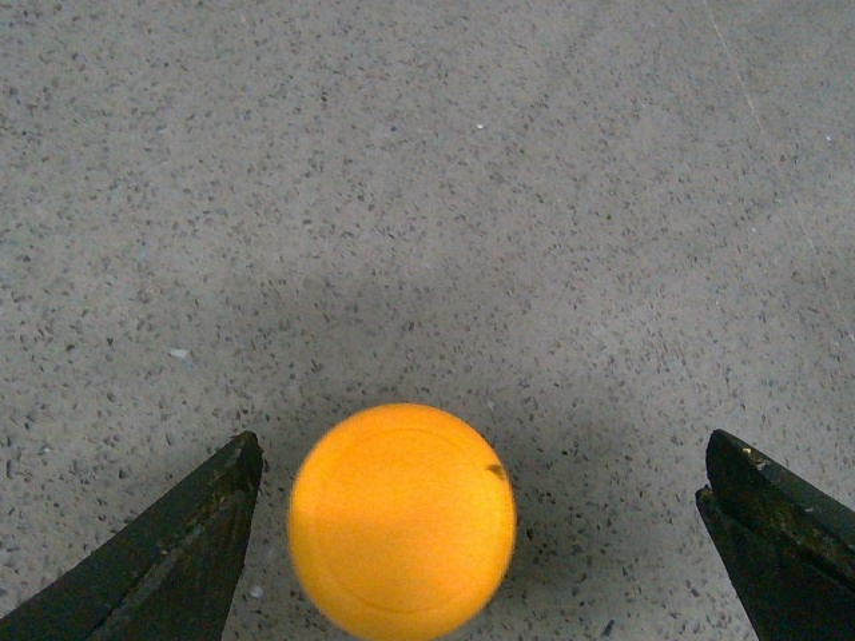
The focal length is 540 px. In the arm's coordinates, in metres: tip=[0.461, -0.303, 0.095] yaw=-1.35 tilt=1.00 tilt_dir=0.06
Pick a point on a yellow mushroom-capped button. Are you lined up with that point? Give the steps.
Yellow mushroom-capped button: pixel (402, 522)
Spot straight below the gripper: (473, 440)
Error right in the picture ≈ -0.015 m
Error up in the picture ≈ -0.016 m
Picture right, in the arm's axes = (cos(yaw), sin(yaw)) = (cos(-1.35), sin(-1.35)) = (0.219, -0.976)
Picture up, in the arm's axes = (-sin(yaw), cos(yaw)) = (0.976, 0.219)
Move = error right × picture right + error up × picture up = -0.015 × (0.219, -0.976) + (-0.016) × (0.976, 0.219) = (-0.019, 0.011) m
Goal = tip + move = (0.461, -0.303) + (-0.019, 0.011) = (0.442, -0.292) m
Length of the move = √((-0.019)² + 0.011²) = 0.022 m
Lined up (within 0.02 m)? 0.022 ≥ 0.02, so no
